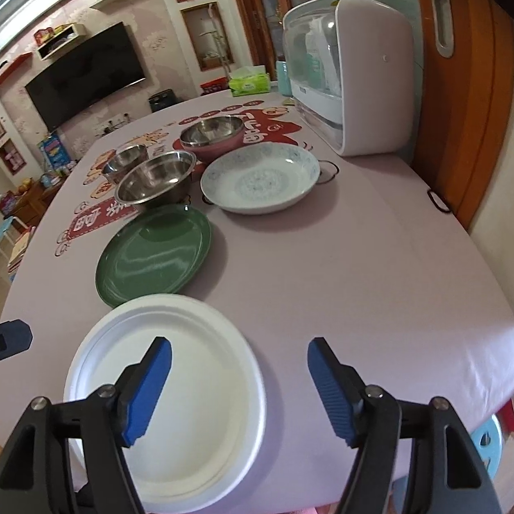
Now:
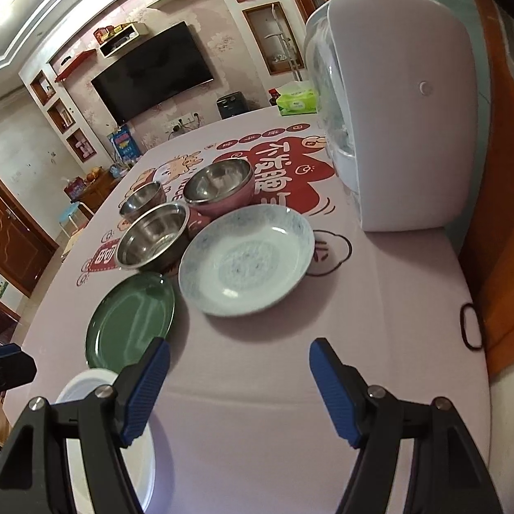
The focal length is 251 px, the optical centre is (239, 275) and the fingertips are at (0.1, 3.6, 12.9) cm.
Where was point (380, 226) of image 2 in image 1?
[356, 150]
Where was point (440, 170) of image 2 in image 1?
[394, 109]
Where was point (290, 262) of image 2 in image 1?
[298, 177]
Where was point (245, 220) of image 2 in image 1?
[245, 157]
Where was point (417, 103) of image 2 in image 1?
[382, 66]
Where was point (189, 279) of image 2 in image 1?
[212, 197]
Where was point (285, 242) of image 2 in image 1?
[286, 166]
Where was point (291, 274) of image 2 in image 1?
[303, 182]
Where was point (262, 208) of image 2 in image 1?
[258, 147]
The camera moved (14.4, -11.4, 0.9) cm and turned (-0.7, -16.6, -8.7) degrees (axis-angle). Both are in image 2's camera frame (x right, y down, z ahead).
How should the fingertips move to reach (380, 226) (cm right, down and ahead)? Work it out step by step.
Same point in image 1: (356, 150)
Lens distortion: too large to triangulate
Depth by eye ≈ 25.4 cm
Right of the camera ≈ 16.3 cm
Down from the camera ≈ -5.7 cm
From the fingertips = (right, down, depth) − fingertips = (16.3, -5.7, 25.4) − (0.1, 3.6, 12.9) = (16.2, -9.3, 12.5) cm
Between the fingers? no
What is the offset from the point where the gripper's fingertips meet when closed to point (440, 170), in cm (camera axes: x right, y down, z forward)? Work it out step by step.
Same point in image 1: (394, 109)
Lens distortion: too large to triangulate
Depth by eye ≈ 17.0 cm
Right of the camera ≈ 19.8 cm
Down from the camera ≈ -10.3 cm
From the fingertips = (right, down, depth) − fingertips = (19.8, -10.3, 17.0) − (0.1, 3.6, 12.9) = (19.7, -13.9, 4.1) cm
Between the fingers? no
